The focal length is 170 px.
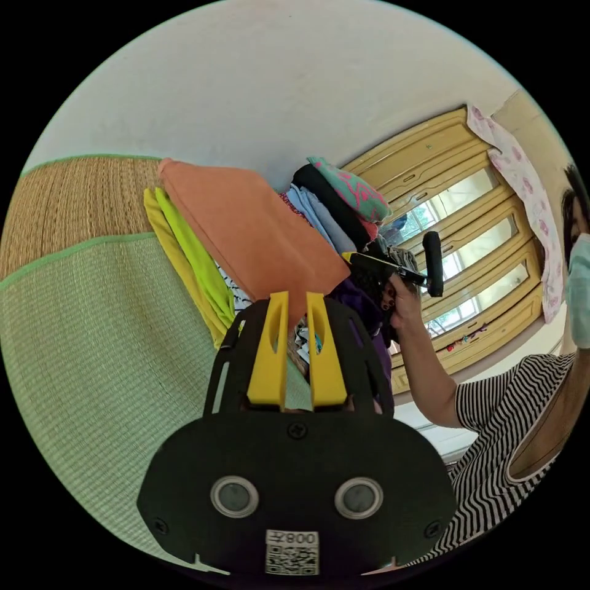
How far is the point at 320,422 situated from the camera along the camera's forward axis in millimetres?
49

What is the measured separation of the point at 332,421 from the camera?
0.160ft

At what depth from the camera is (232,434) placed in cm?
4.5

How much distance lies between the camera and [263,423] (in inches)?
1.91
